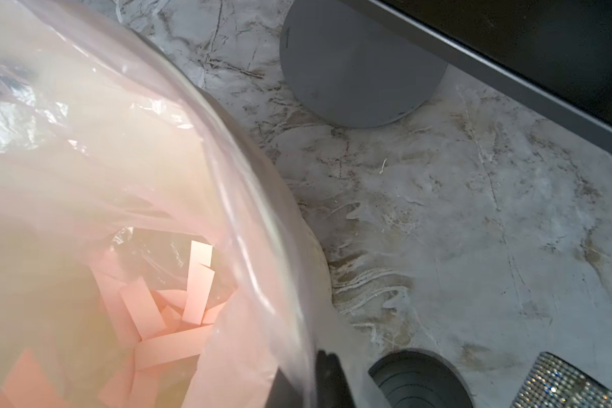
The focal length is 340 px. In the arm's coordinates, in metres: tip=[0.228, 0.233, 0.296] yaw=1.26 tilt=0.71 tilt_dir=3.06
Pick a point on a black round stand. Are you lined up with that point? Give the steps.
Black round stand: at (421, 399)
Where the gripper would land, going straight down: (365, 291)
Offset right in the picture ≈ 0.052 m
Offset up in the picture ≈ -0.093 m
Picture right, in the arm's axes = (cos(yaw), sin(yaw)) = (cos(1.26), sin(1.26)) = (0.306, 0.952)
Picture up, in the arm's axes = (-sin(yaw), cos(yaw)) = (-0.952, 0.306)
Move = offset right × picture right + offset up × picture up = 0.052 × (0.306, 0.952) + (-0.093) × (-0.952, 0.306) = (0.104, 0.021) m
Target = tip + move = (0.228, 0.233) + (0.104, 0.021) = (0.332, 0.254) m
Distance to move = √(0.104² + 0.021²) = 0.106 m
Lined up (within 0.02 m)? 0.106 ≥ 0.02, so no
